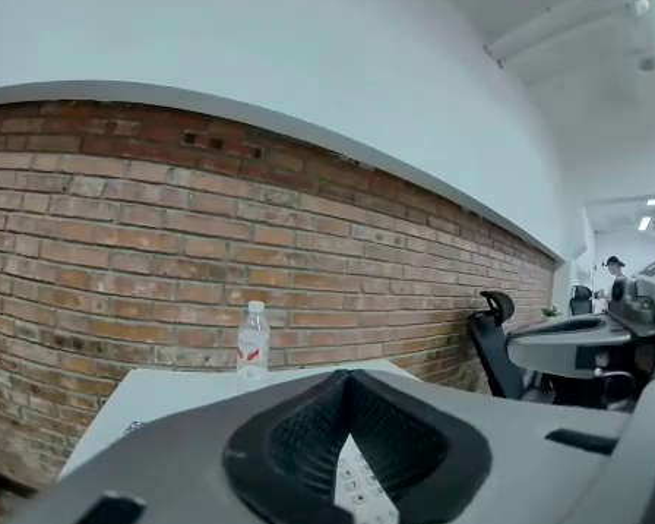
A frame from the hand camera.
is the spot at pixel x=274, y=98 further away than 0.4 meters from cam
Yes.

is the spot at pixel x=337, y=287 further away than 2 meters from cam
No.

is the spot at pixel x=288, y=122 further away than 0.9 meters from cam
No.

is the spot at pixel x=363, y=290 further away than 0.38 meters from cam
Yes.

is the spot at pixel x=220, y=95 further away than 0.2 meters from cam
Yes.

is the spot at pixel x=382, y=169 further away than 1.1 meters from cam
No.

